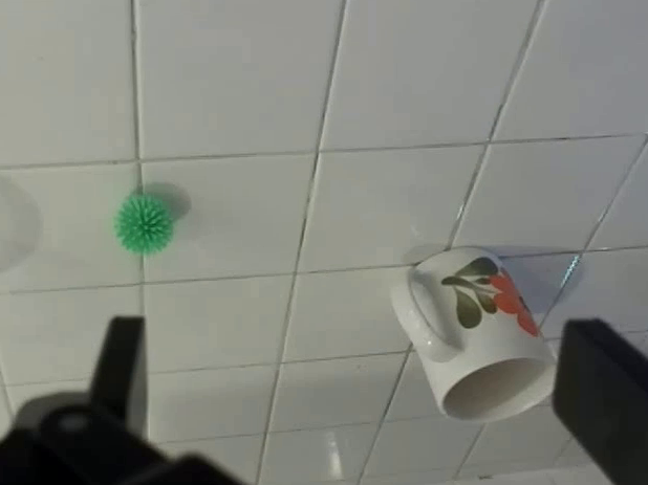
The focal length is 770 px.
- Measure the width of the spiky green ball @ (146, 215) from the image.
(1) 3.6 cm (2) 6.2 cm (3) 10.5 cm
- (1)
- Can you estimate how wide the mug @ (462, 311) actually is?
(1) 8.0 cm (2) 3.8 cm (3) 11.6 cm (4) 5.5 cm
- (1)
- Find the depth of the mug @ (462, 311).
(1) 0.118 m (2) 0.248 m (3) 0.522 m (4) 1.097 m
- (3)
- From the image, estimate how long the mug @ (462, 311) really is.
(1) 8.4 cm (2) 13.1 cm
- (2)
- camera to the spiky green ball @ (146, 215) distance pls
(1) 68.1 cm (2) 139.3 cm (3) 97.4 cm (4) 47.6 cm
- (4)
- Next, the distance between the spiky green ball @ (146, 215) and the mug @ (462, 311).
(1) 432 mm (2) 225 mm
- (2)
